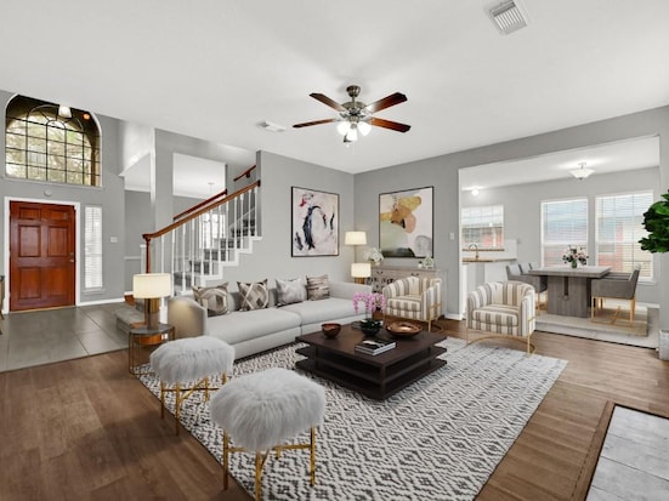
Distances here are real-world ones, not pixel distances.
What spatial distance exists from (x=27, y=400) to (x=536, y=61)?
5.12m

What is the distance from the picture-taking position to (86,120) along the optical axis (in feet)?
24.8

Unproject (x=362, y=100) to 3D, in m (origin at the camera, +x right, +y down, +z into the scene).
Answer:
(0.31, -1.62, 3.64)

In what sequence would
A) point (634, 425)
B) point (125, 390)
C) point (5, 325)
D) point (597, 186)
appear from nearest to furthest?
point (634, 425) < point (125, 390) < point (5, 325) < point (597, 186)

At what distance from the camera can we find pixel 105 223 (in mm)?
7599

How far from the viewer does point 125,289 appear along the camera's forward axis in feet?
28.8

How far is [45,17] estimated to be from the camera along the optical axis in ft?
7.96

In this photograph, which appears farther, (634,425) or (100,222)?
(100,222)

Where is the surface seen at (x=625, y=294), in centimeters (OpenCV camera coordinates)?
(449, 67, 511)

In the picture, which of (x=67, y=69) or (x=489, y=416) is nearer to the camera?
(x=489, y=416)

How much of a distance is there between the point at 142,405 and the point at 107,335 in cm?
270

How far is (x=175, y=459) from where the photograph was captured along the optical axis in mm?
2077

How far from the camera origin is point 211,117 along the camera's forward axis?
4.27 meters

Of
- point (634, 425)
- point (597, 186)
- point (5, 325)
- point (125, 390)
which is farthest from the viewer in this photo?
point (597, 186)

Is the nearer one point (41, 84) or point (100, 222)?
point (41, 84)

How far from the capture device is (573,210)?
25.2 ft

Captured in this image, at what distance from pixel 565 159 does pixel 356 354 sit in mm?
5757

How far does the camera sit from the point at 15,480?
1902 millimetres

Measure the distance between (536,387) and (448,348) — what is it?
1.17 m

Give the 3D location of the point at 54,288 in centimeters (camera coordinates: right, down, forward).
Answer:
(-570, 77, 708)

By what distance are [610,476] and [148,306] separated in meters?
4.05

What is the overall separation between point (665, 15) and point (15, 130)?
31.3ft

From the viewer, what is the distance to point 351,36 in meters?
2.57
